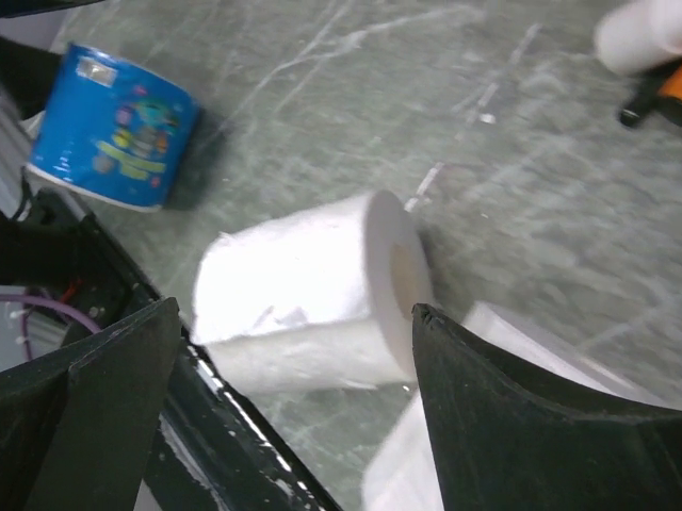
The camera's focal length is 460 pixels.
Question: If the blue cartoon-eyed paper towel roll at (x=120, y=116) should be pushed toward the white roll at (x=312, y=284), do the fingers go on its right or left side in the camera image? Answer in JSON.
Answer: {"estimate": "left"}

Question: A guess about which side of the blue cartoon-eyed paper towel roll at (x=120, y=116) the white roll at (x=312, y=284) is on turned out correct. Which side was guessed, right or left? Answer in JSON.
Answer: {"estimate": "right"}

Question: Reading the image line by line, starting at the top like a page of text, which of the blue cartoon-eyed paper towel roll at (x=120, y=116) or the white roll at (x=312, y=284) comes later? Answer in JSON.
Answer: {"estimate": "the white roll"}

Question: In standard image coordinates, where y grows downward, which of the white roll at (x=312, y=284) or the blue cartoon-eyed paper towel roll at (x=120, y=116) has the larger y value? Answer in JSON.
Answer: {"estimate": "the white roll"}

